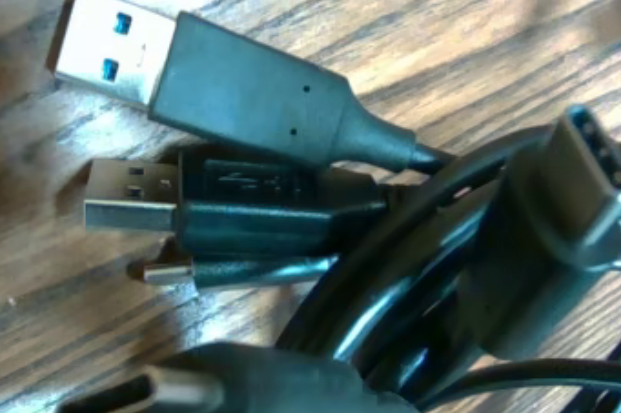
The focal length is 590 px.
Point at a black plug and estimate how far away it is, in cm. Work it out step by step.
Pixel: (549, 237)
Endpoints: (464, 322), (616, 148)
Apparent size = sqrt((616 - 464)**2 + (322 - 148)**2) = 231 px
Actual size ~ 3.0 cm
Distance = focal length * actual size / apparent size = 590 * 3.0 / 231 = 7.7 cm
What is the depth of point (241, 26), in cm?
8.8
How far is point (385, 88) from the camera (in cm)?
10.5
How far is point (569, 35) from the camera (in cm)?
12.2
